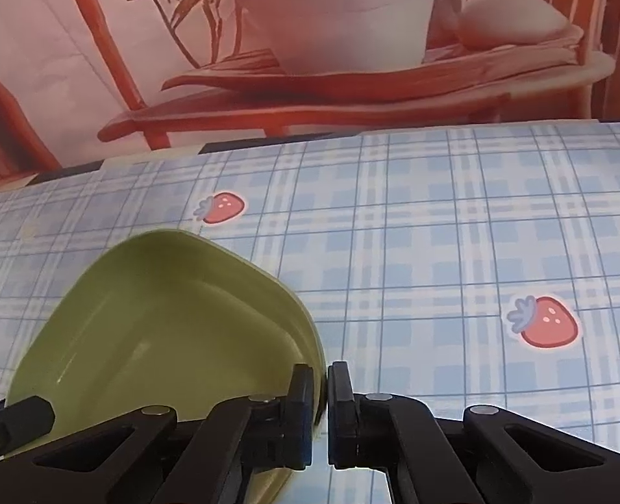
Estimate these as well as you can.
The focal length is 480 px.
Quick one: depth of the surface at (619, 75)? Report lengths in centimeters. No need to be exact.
Along the camera's viewing axis, the surface at (619, 75) is 34 cm out.
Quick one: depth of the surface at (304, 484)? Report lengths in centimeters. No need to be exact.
Along the camera's viewing axis, the surface at (304, 484) is 18 cm out.
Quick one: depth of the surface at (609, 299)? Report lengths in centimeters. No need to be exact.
Along the camera's viewing axis, the surface at (609, 299) is 18 cm out.
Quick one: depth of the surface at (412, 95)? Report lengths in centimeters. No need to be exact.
Along the camera's viewing axis, the surface at (412, 95) is 36 cm out.
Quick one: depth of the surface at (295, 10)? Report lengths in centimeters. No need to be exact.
Along the camera's viewing axis, the surface at (295, 10) is 32 cm out.
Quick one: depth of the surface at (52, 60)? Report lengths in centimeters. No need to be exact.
Along the camera's viewing axis, the surface at (52, 60) is 36 cm out.
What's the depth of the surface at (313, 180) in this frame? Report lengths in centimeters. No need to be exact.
The surface at (313, 180) lies at roughly 27 cm from the camera.
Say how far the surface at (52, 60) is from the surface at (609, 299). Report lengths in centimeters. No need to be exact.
Going straight from the surface at (52, 60) to the surface at (609, 299) covers 45 cm.
